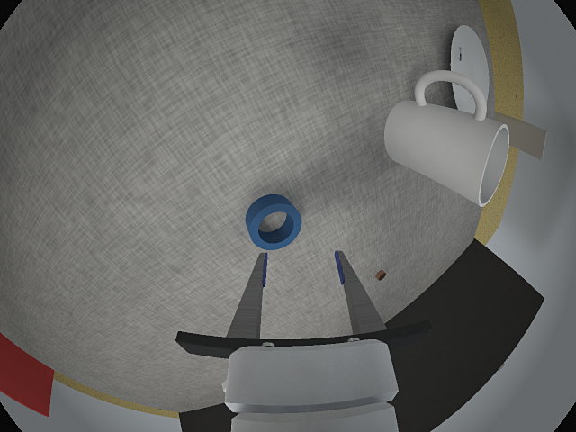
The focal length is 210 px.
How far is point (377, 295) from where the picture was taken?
0.37 m

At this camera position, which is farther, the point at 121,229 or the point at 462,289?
the point at 462,289

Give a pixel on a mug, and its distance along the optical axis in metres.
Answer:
(449,140), 0.127 metres

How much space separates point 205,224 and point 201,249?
2.8cm

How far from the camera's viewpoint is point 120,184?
0.430ft

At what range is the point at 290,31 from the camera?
0.391ft

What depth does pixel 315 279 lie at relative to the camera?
26.9 centimetres

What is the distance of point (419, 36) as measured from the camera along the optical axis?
0.14 metres

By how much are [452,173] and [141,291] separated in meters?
0.32

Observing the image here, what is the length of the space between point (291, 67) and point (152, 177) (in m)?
0.14

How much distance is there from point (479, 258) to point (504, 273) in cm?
10.5

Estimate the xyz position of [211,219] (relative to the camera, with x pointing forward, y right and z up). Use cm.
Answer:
(17.6, -6.6, -0.3)

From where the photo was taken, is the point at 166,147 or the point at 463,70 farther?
the point at 463,70

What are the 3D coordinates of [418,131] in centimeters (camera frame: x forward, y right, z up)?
(15.5, 11.5, 7.5)

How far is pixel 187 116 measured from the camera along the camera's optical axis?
12.9cm

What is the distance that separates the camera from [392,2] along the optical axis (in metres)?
0.12

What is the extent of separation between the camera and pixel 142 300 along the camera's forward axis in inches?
7.46

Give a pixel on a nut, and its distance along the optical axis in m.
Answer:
(381, 274), 0.316 m

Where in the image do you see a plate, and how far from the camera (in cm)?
(468, 67), 18.0 cm

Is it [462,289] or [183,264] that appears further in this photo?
[462,289]
